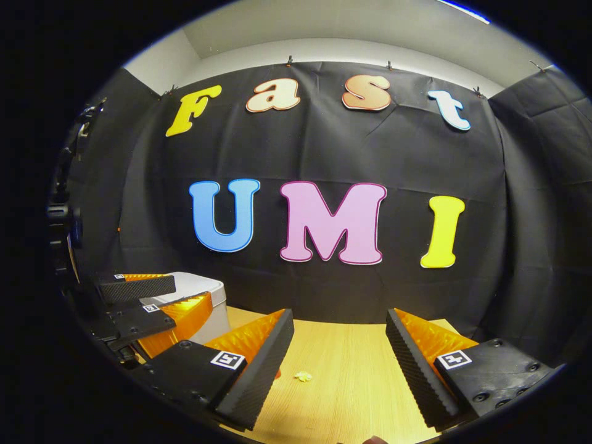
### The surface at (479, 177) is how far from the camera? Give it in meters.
Roughly 0.49 meters from the viewpoint.

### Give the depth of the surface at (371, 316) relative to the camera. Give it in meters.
Maybe 0.64 meters.

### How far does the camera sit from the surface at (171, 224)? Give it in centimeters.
77 centimeters, roughly.

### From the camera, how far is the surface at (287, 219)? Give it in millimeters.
Close to 663 millimeters.

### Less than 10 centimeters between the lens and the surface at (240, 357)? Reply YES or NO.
YES

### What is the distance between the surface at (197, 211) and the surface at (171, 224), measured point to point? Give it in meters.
0.19 meters or so.

